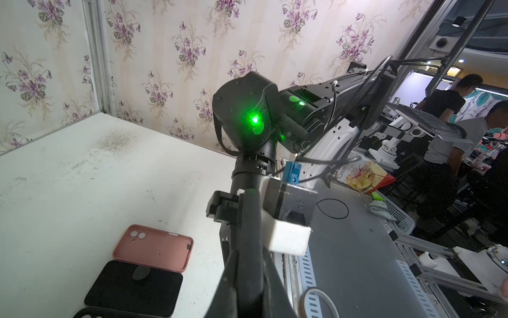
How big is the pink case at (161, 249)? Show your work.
Real size ≈ 15.2 cm
Endpoints: (119, 240), (189, 255)
Size in the image = √((189 - 119)² + (255 - 240)²) = 72 px
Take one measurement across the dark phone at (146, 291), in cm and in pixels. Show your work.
Real size ≈ 14.6 cm
Endpoints: (94, 282), (177, 297)
Size in the image = √((177 - 94)² + (297 - 282)²) = 84 px
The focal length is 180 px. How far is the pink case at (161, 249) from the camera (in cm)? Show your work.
Distance from the camera = focal length × real size / size in the image = 180 × 15.2 / 72 = 38.0 cm
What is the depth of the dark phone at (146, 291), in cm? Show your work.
Distance from the camera = focal length × real size / size in the image = 180 × 14.6 / 84 = 31.3 cm
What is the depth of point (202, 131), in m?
0.814
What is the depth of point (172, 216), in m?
0.469
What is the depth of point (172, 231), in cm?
43.9
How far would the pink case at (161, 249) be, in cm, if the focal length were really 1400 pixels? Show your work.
Distance from the camera = focal length × real size / size in the image = 1400 × 15.2 / 72 = 295.6 cm
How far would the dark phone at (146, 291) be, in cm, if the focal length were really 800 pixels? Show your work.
Distance from the camera = focal length × real size / size in the image = 800 × 14.6 / 84 = 139.0 cm
